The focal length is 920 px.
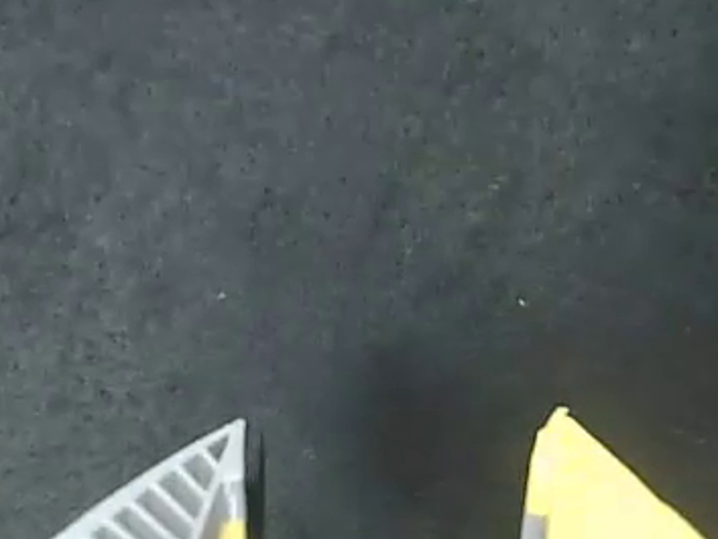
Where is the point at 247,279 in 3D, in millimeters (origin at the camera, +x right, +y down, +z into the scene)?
(-18, 2, 146)

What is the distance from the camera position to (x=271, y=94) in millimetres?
143

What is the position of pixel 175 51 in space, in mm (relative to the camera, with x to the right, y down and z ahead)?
(-28, -33, 142)

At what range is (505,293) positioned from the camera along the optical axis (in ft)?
0.489

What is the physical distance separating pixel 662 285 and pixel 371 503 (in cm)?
5.8

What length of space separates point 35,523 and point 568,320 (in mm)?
92

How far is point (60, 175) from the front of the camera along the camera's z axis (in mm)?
142

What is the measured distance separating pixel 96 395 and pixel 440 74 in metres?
0.074

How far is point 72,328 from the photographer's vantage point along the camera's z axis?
0.144m

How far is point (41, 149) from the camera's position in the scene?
0.465 feet

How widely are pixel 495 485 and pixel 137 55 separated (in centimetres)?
8.9

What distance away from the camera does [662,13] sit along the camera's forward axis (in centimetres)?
14.7

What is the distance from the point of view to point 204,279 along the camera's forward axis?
14.5cm

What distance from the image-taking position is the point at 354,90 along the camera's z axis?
0.473 feet

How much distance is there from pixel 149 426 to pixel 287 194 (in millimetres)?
43

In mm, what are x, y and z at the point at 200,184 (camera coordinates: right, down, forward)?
(-25, -13, 144)

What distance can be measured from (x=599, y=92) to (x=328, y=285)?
51 millimetres

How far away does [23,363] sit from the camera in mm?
144
